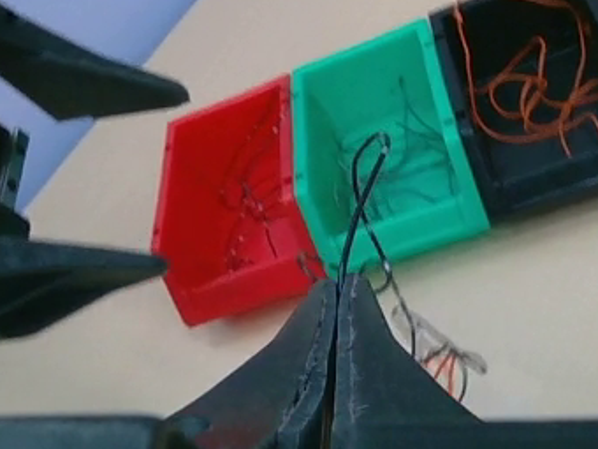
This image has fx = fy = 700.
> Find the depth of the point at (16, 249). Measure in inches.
about 10.8 inches
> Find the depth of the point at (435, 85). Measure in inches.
about 18.7 inches
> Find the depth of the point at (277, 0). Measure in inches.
about 31.7 inches
